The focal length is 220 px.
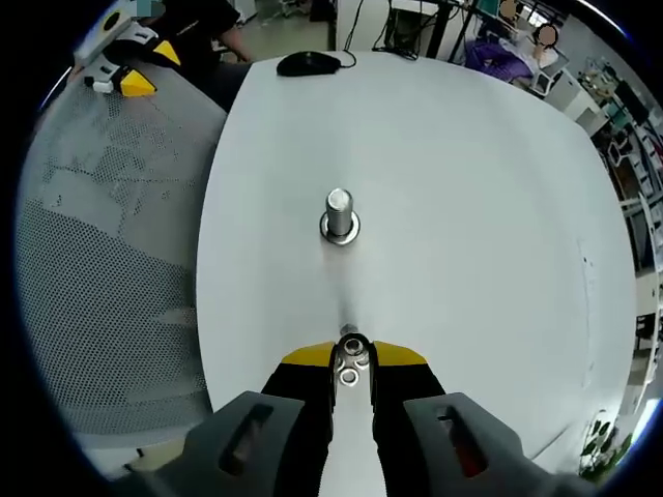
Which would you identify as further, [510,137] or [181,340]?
[510,137]

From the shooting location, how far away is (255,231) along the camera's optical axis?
215 millimetres

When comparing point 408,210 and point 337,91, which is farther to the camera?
point 337,91

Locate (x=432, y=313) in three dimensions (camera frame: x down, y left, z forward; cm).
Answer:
(6.4, -8.6, 19.5)

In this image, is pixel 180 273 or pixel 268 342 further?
pixel 180 273

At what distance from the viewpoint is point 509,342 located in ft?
0.602

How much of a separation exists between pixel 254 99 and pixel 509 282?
17.69 inches

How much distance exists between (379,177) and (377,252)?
8.6 centimetres

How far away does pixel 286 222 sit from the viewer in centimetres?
21.8

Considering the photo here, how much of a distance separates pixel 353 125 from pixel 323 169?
82 mm

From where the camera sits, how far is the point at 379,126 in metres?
0.255

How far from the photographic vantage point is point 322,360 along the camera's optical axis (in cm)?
8.7

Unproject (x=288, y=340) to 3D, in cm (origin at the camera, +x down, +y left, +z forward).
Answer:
(8.6, 5.2, 18.8)

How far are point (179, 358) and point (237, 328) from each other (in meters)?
0.103

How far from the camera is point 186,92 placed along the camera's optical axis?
0.629 feet

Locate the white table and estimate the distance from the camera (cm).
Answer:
(466, 207), 22.6 cm

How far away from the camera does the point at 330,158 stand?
0.784ft

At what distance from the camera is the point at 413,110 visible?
26.8 centimetres
